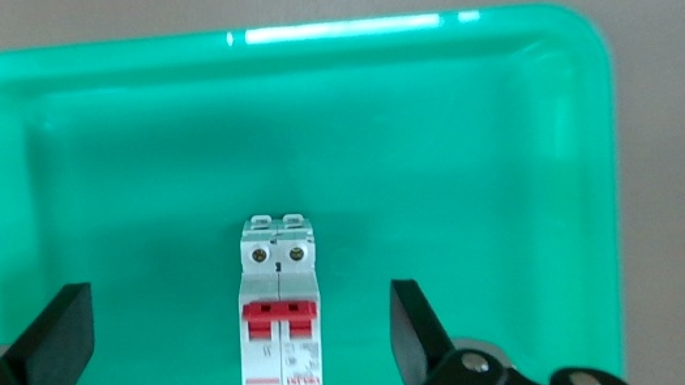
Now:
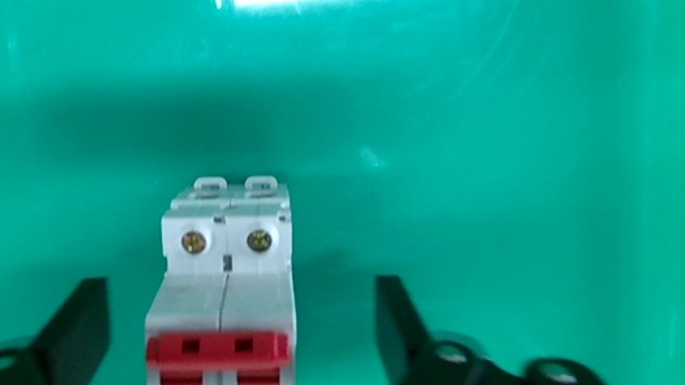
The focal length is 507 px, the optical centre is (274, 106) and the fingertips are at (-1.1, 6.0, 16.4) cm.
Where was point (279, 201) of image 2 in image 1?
[306, 230]
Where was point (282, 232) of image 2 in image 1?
[309, 249]
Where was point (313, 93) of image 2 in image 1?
[324, 161]
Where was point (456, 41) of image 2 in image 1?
[413, 127]
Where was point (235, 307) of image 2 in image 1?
[286, 289]
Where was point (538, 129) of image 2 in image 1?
[468, 181]
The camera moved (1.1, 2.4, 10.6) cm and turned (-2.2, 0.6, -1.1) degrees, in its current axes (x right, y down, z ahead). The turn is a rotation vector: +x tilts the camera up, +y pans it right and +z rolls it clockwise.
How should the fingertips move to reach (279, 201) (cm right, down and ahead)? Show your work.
Same point in image 1: (306, 230)
Lens distortion: small
Corrected for the turn = (306, 230) rotated by (2.2, -0.6, 1.1) degrees = (298, 210)
Parallax in x = 298 - 279 = 19 px
Pixels from centre = 298 - 274 = 24 px
Depth = (focal length * move right - pixels from centre * move ahead) / parallax = (507 * 1.1 - 24 * 10.6) / 19 = (557.7 - 254.4) / 19 = 303.3 / 19 = 16.0 cm
Right of the camera = (x - centre x) * depth / focal length = (279 - 274) * 16.0 / 507 = 0.2 cm
Down from the camera = (y - centre y) * depth / focal length = (201 - 106) * 16.0 / 507 = 3.0 cm
From the fingertips = (right, down, depth) - fingertips = (0.2, 3.0, 16.0) - (-1.1, 6.0, 16.4) = (1.3, -3.0, -0.4) cm
Between the fingers? no
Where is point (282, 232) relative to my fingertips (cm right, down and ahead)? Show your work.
Same point in image 1: (309, 249)
Lens distortion: small
Corrected for the turn = (309, 249) rotated by (2.2, -0.6, 1.1) degrees = (301, 229)
Parallax in x = 301 - 282 = 19 px
Pixels from centre = 301 - 274 = 27 px
Depth = (focal length * move right - pixels from centre * move ahead) / parallax = (507 * 1.1 - 27 * 10.6) / 19 = (557.7 - 286.2) / 19 = 271.5 / 19 = 14.3 cm
Right of the camera = (x - centre x) * depth / focal length = (282 - 274) * 14.3 / 507 = 0.2 cm
Down from the camera = (y - centre y) * depth / focal length = (232 - 106) * 14.3 / 507 = 3.6 cm
From the fingertips = (right, down, depth) - fingertips = (0.2, 3.6, 14.3) - (-1.1, 6.0, 16.4) = (1.3, -2.4, -2.1) cm
Between the fingers? no
